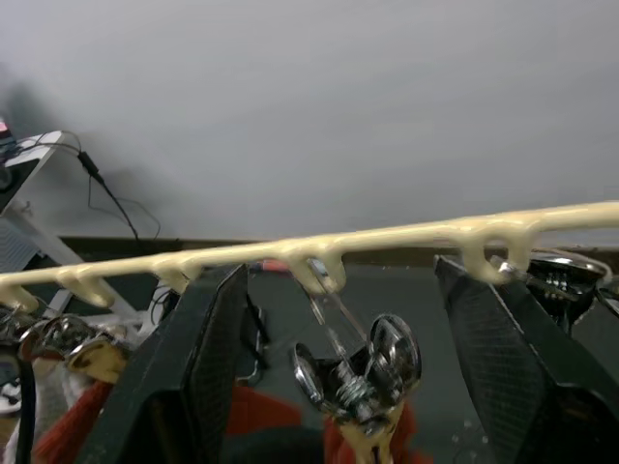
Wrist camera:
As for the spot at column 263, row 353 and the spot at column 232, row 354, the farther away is the spot at column 263, row 353.
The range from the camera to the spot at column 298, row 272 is 10.4 centimeters.
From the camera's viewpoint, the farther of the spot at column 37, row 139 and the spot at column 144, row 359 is the spot at column 37, row 139.
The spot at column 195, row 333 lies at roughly 6.8 centimeters from the camera.
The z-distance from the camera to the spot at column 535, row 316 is 6.8 centimeters.
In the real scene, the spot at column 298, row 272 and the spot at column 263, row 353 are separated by 94.8 centimeters, point to point.
